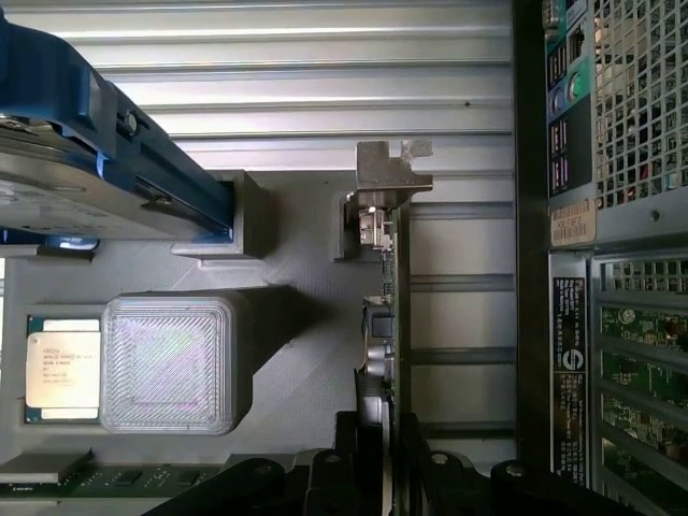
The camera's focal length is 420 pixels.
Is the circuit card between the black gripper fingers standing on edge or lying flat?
It is standing on edge.
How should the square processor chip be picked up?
Hold it gently by its edges and avoid touching the contacts underneath.
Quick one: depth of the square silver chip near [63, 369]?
Approx. 0.209 meters
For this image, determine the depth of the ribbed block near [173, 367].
Approx. 0.083 meters
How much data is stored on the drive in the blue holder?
The photo can't show how much data is on the drive, so I can't tell.
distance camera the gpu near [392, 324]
Approx. 0.138 meters
